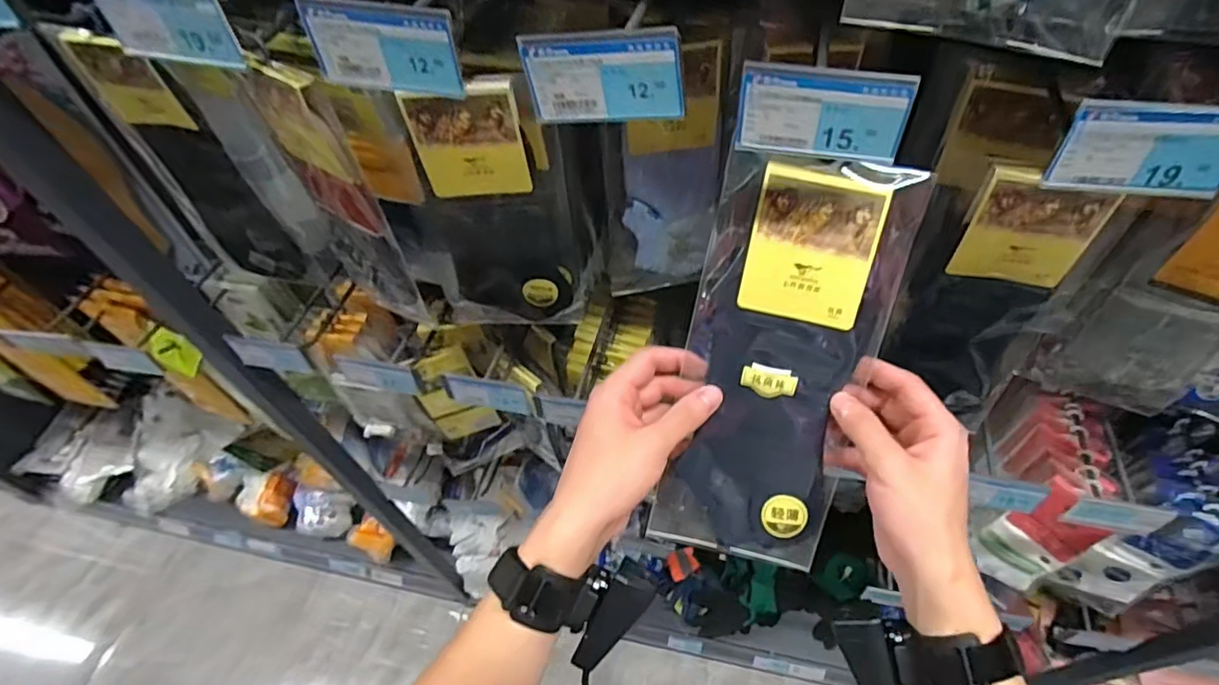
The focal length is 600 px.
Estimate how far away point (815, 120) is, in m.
0.291
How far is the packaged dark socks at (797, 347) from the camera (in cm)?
40.0
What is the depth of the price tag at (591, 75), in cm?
30.5
